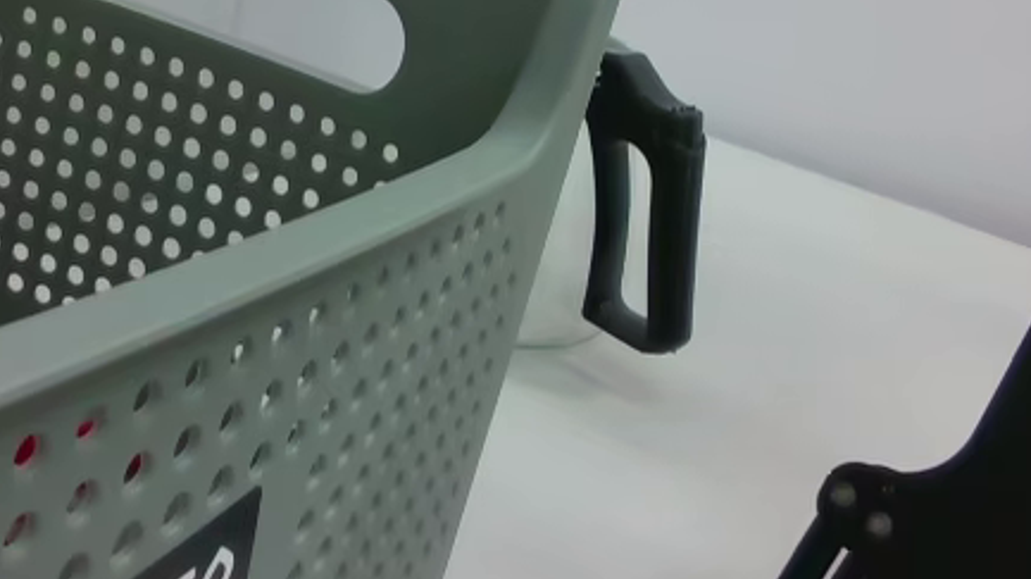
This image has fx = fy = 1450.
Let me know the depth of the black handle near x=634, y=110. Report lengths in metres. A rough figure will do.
0.51 metres
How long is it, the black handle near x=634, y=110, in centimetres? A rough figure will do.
11 centimetres
